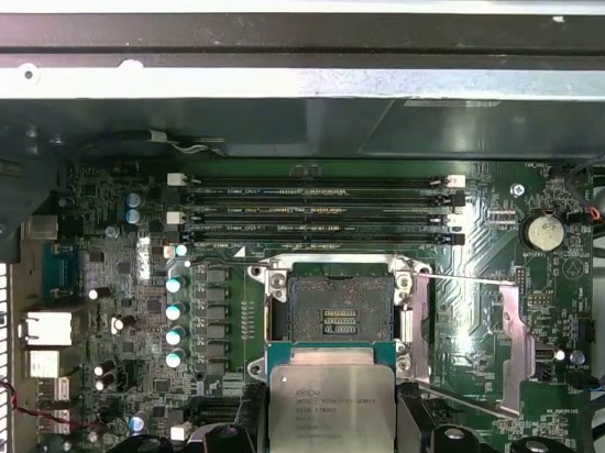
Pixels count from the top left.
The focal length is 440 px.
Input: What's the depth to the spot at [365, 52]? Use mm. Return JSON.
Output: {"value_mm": 95}
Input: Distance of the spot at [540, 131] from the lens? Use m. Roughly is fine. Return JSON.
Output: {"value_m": 0.17}
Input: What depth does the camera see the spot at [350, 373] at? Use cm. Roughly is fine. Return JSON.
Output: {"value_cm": 15}
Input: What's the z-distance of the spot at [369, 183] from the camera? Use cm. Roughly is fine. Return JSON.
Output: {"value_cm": 24}
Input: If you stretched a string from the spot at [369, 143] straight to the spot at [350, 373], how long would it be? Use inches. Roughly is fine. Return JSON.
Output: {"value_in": 4}
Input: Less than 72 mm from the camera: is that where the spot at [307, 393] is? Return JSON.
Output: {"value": false}
